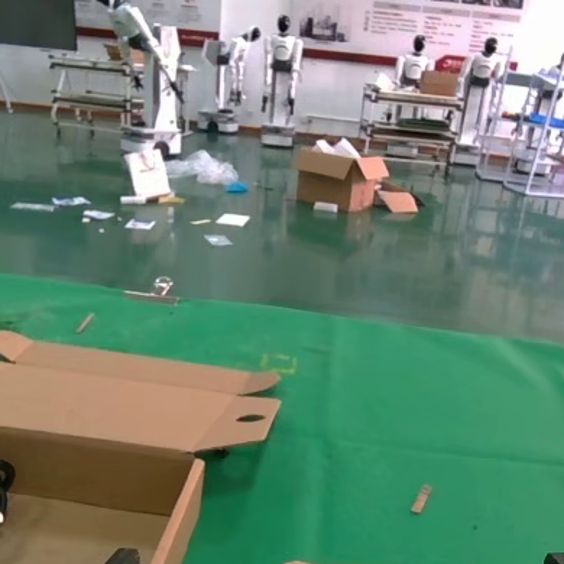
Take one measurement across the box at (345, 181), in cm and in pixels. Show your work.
Actual size ≈ 56.6 cm
Endpoints: (298, 177), (375, 185)
Apparent size = √((375 - 298)² + (185 - 177)²) = 77 px
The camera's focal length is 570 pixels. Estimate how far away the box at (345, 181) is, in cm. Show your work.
Depth = focal length × actual size / apparent size = 570 × 56.6 / 77 = 419.0 cm
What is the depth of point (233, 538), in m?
0.391
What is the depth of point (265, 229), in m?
3.632
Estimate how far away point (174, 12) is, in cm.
567.6
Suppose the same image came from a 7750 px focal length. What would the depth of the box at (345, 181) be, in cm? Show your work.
Depth = focal length × actual size / apparent size = 7750 × 56.6 / 77 = 5696.8 cm
